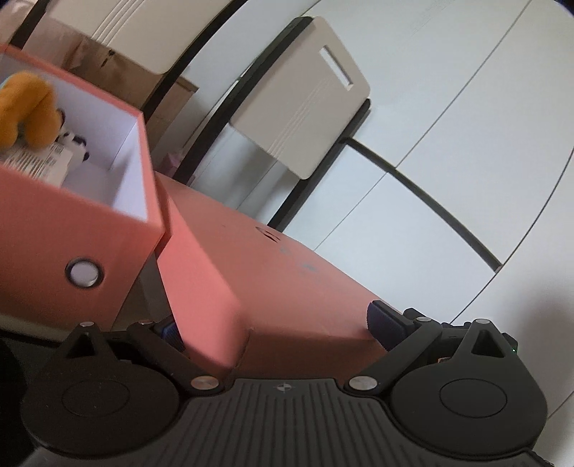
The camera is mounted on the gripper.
<question>Where in the image can you see an open pink box?</question>
<answer>[68, 236]</answer>
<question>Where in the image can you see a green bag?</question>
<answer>green bag not found</answer>
<question>Please determine how far apart the spot at pixel [440, 211] and the spot at pixel [70, 177] are.</question>
<answer>approx. 0.676 m</answer>
